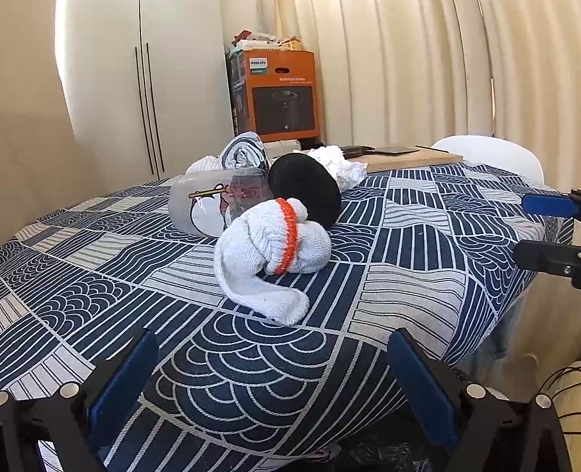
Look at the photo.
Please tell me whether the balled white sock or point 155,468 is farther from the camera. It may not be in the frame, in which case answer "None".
the balled white sock
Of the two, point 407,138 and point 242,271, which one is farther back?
point 407,138
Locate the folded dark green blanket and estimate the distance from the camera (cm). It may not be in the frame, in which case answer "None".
None
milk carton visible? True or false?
false
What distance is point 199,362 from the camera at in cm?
12.1 cm
